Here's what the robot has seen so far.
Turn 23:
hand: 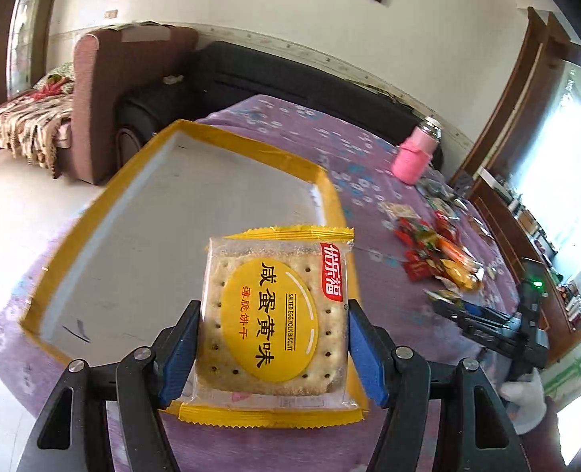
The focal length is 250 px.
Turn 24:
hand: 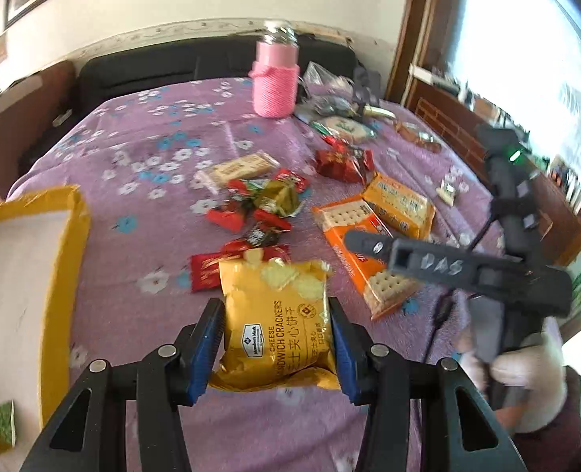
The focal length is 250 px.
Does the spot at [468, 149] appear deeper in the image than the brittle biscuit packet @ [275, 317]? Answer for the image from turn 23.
Yes
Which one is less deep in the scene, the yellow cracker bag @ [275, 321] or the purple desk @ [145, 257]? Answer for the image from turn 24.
The yellow cracker bag
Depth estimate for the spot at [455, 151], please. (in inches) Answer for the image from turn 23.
52.3 inches
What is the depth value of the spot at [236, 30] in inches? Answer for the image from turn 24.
38.0 inches
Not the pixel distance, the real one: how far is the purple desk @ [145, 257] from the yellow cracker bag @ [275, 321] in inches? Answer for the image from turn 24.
4.9 inches
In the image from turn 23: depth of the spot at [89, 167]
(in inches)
33.1 inches
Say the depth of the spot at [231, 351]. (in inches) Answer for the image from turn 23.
3.6 inches
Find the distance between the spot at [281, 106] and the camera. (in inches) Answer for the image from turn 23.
21.8 inches
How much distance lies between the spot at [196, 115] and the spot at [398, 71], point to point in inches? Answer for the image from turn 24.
50.1 inches
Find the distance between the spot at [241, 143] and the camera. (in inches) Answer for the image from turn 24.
11.1 inches
